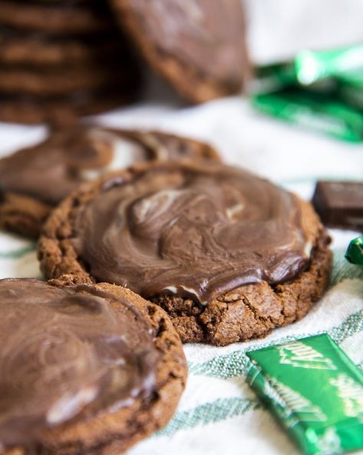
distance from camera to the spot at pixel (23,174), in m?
~0.30 m.
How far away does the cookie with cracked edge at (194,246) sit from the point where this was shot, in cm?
~25 cm.
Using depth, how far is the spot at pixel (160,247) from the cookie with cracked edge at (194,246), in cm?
~1 cm.
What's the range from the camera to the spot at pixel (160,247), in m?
~0.25 m.
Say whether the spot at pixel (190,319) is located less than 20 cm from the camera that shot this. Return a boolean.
False
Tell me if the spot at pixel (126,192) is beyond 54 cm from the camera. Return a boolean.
False
